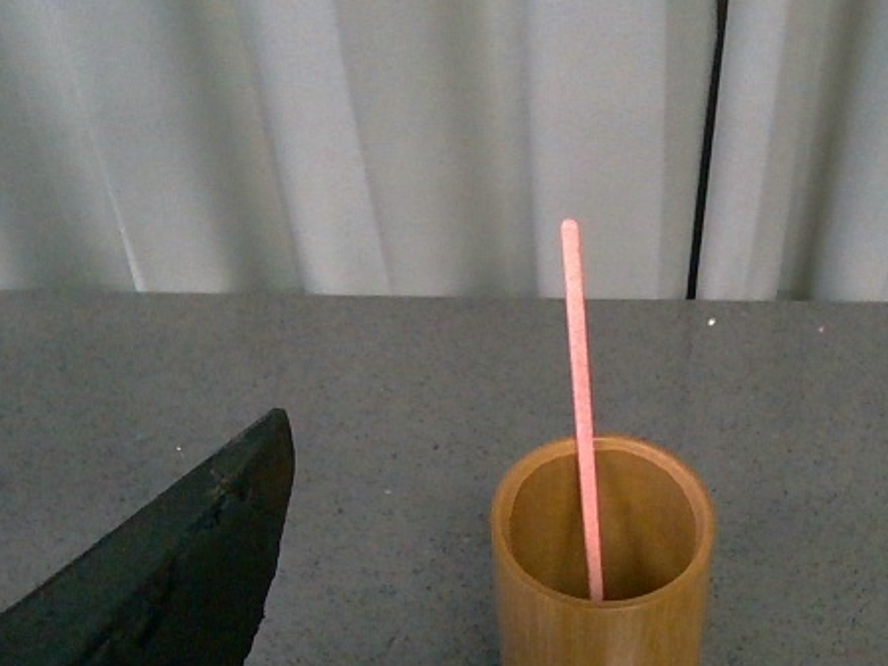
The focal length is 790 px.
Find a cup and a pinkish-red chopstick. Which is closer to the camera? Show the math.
Cup: at (619, 661), depth ≈ 26.4 cm
Pinkish-red chopstick: at (573, 280), depth ≈ 30.7 cm
Compare the depths: 26.4 < 30.7
Answer: cup
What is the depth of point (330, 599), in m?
0.405
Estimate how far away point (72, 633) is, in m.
0.064
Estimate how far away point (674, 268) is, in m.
0.636
